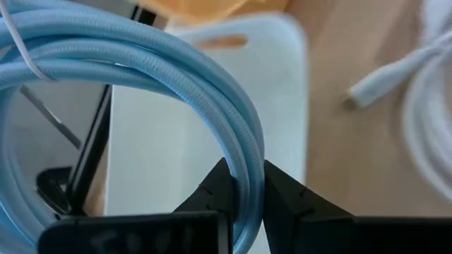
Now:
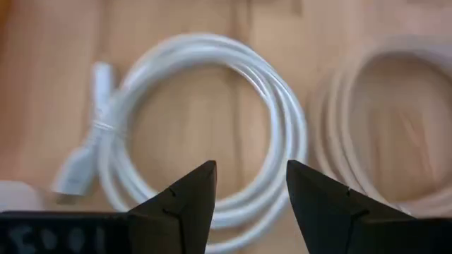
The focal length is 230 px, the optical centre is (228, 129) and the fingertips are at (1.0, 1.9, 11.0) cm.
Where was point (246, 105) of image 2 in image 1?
out of view
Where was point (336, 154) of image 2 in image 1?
out of view
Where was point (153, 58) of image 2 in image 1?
out of view
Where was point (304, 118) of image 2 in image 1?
out of view
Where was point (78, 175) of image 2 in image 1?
[375, 88]
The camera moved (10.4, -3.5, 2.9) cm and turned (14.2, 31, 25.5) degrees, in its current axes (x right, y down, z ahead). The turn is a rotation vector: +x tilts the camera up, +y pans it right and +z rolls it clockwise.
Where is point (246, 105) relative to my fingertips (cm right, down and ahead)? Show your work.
Match in image 1: out of view, so can't triangulate
Estimated depth: about 19.5 cm
Right of the camera = (x - centre x) * depth / focal length = (246 - 228) * 19.5 / 230 = 1.5 cm
Down from the camera = (y - centre y) * depth / focal length = (105 - 129) * 19.5 / 230 = -2.0 cm
Offset = (right, down, depth) - fingertips = (1.5, -2.0, 19.5) - (1.0, 1.9, 11.0) = (0.5, -3.9, 8.5) cm
Between the fingers? no
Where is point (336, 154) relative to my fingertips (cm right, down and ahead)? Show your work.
Match in image 1: out of view, so can't triangulate
Estimated depth: about 18.8 cm
Right of the camera = (x - centre x) * depth / focal length = (336 - 228) * 18.8 / 230 = 8.8 cm
Down from the camera = (y - centre y) * depth / focal length = (154 - 129) * 18.8 / 230 = 2.0 cm
Offset = (right, down, depth) - fingertips = (8.8, 2.0, 18.8) - (1.0, 1.9, 11.0) = (7.8, 0.1, 7.8) cm
Between the fingers? no
